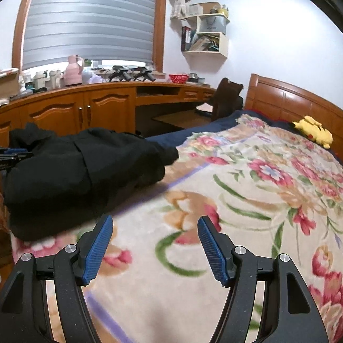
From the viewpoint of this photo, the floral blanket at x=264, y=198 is 0.404 m away.
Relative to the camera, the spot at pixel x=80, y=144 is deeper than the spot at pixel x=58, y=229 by 0.051 m.
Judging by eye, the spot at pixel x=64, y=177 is 0.219 m from the camera.
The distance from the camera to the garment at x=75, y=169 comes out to 0.234 m.
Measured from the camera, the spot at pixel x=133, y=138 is 0.346 m away.
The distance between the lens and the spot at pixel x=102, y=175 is 0.257 m.
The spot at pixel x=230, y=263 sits 0.069 m from the camera.
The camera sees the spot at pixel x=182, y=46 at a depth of 1.585 m.
